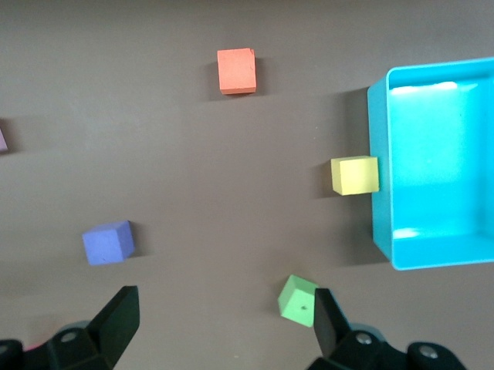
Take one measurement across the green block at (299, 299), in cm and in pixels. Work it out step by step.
Physical span: about 7.7 cm
Edge pixels: (292, 320), (307, 281)
Span in the image = sqrt((307 - 292)^2 + (320 - 281)^2) = 42 px
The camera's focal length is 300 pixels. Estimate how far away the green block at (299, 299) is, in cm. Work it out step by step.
Distance = focal length * physical span / span in the image = 300 * 7.7 / 42 = 55.0 cm
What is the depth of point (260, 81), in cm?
54.2
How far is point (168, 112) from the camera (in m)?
0.551
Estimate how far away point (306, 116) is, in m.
0.552
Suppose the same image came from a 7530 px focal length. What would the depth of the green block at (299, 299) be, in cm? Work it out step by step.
Distance = focal length * physical span / span in the image = 7530 * 7.7 / 42 = 1380.5 cm
